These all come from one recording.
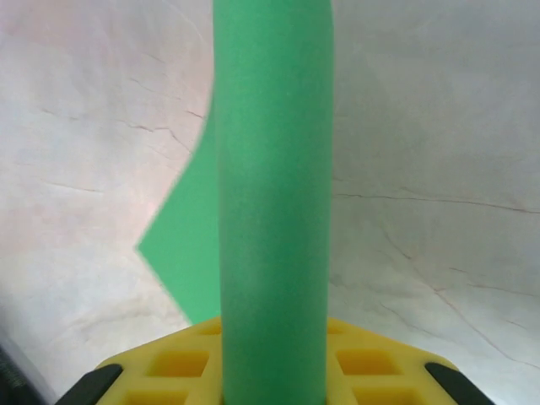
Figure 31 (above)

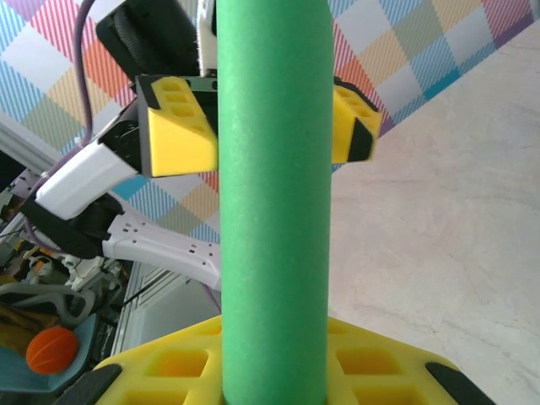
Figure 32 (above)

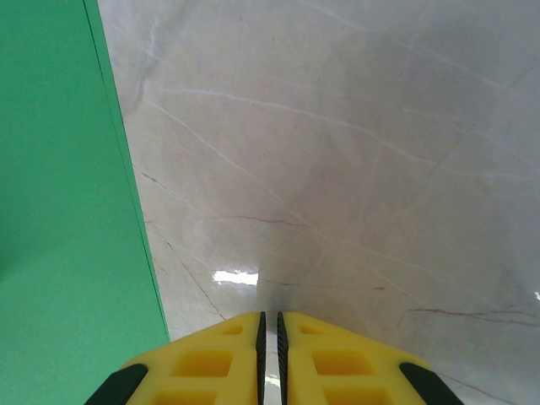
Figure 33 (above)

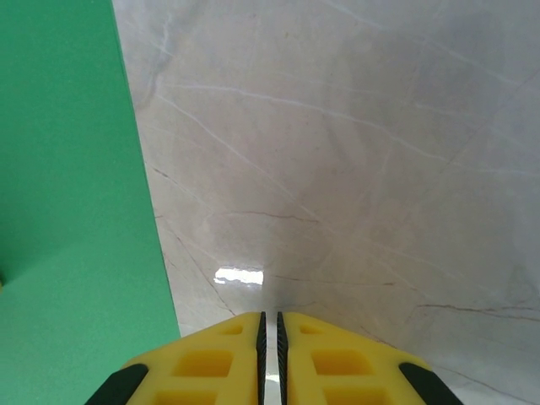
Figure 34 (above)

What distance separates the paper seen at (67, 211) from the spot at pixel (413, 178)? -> 4.2 in
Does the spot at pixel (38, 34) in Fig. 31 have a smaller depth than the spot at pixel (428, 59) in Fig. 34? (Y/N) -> N
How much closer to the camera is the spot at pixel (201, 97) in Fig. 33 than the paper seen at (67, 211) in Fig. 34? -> 1.2 in
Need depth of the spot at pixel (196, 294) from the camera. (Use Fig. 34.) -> 4.2 in
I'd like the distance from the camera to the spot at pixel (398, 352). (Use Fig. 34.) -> 2.6 in
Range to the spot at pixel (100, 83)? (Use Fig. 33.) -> 3.6 in
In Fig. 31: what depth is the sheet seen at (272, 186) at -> 1.8 in
